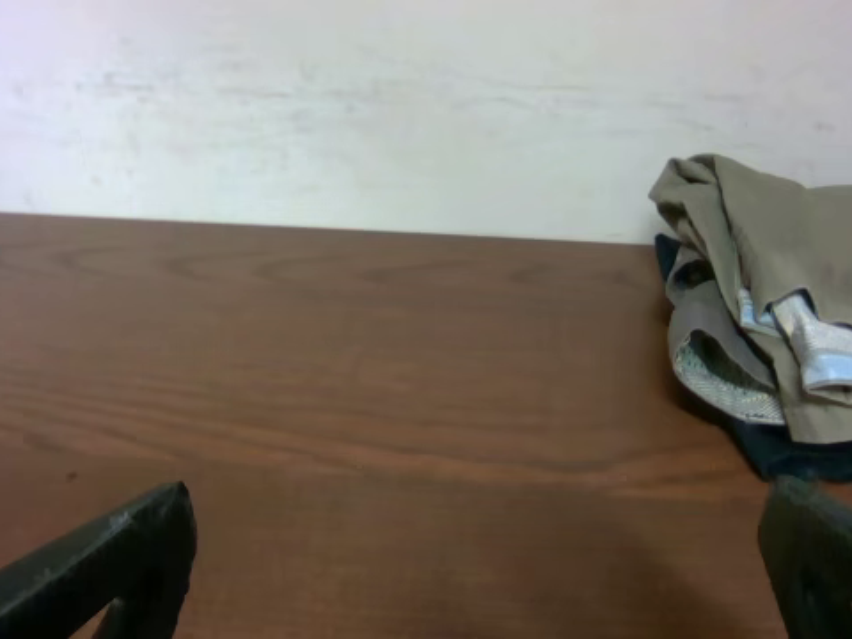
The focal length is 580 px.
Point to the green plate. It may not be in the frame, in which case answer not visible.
not visible

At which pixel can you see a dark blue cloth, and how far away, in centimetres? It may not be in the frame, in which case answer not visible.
[833, 458], 32.7cm

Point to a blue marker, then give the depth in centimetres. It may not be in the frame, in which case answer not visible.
not visible

